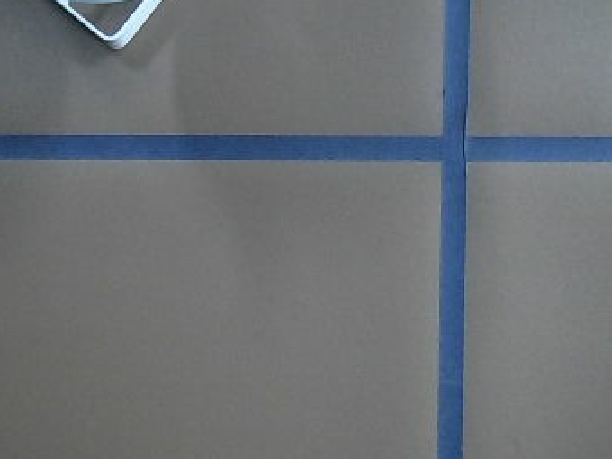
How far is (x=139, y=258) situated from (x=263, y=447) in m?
0.090

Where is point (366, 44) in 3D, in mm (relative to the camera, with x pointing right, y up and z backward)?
(23, 72, -335)

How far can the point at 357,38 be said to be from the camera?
0.335 meters

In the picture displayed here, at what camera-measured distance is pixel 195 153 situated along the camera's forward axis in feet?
1.085

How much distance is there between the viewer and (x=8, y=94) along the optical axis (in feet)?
1.075

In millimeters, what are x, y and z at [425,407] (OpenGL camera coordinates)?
(48, -71, -332)

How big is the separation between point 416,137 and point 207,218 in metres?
0.088

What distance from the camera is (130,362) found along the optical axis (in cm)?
32.7

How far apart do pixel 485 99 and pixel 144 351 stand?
167 millimetres

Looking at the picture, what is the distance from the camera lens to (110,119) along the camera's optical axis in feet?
1.080

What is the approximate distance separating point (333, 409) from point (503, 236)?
0.314 feet

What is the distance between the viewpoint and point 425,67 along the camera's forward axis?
13.23 inches

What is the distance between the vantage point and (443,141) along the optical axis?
0.336m

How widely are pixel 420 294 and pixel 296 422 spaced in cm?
7.1

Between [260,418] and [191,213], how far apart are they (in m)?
0.086

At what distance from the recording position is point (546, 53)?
1.111ft

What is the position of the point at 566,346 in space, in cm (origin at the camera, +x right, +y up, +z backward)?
(10.3, -4.7, -33.5)

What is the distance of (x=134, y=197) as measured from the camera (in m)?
0.329
